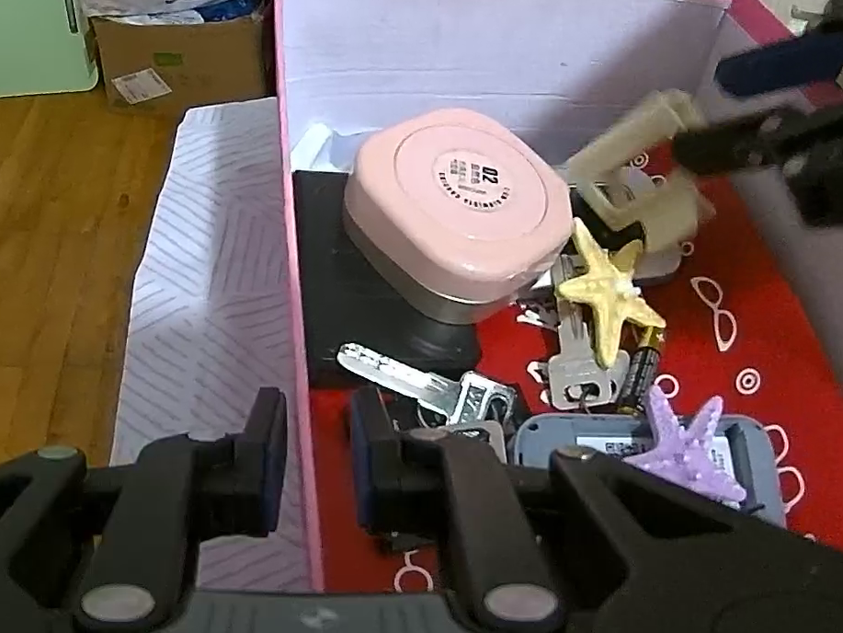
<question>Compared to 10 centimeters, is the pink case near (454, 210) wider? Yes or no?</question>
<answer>No</answer>
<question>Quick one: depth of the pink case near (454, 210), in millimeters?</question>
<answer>226 millimeters</answer>
